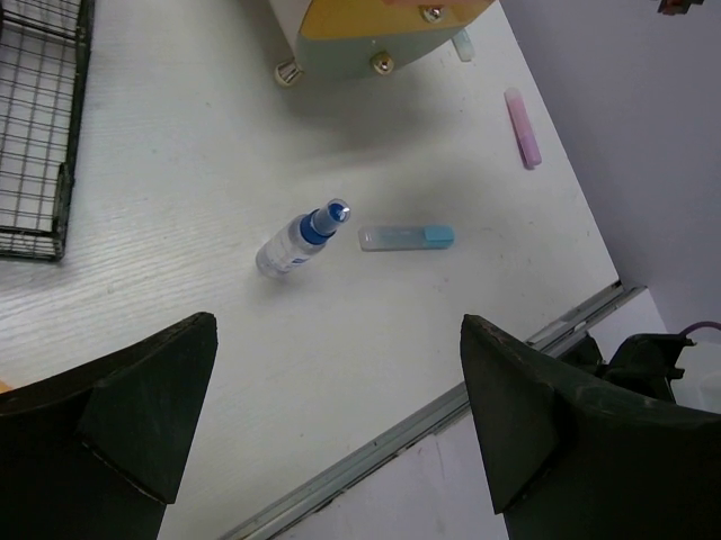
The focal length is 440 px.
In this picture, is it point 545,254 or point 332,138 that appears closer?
point 332,138

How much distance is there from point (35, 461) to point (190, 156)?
354mm

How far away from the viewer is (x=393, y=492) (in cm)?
40.0

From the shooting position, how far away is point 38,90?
334 millimetres

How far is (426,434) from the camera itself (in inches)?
17.05

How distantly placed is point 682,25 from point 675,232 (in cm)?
27.3

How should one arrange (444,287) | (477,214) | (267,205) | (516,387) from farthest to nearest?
(477,214), (444,287), (267,205), (516,387)

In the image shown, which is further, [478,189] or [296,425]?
[478,189]

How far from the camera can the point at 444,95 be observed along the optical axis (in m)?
0.564

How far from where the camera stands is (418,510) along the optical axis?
408mm

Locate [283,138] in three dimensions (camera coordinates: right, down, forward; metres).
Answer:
(-0.067, -0.133, 0.432)

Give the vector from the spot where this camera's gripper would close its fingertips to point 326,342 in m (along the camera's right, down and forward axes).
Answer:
(-0.018, 0.046, 0.257)

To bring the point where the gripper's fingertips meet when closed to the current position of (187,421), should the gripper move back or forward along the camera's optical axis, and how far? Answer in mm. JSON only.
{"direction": "back", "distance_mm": 24}

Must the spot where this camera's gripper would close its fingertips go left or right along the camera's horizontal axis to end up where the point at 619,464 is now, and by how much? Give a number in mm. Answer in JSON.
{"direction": "right", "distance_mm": 41}

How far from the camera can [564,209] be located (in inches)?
25.09

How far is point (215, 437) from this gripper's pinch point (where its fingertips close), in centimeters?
24.4

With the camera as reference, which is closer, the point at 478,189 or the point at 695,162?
the point at 478,189

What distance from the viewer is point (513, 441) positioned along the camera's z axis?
0.325 feet

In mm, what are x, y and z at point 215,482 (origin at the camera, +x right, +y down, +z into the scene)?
(-104, 159, 335)

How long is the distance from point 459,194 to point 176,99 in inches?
12.84

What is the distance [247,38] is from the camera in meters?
0.437

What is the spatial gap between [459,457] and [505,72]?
0.532 m

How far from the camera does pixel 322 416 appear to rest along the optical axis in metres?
0.389

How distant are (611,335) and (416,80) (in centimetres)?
44.1

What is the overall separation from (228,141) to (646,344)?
45.4cm

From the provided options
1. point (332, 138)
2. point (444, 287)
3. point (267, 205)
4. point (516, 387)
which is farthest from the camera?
point (444, 287)

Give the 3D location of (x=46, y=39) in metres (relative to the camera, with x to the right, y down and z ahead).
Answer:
(-0.241, -0.185, 0.345)
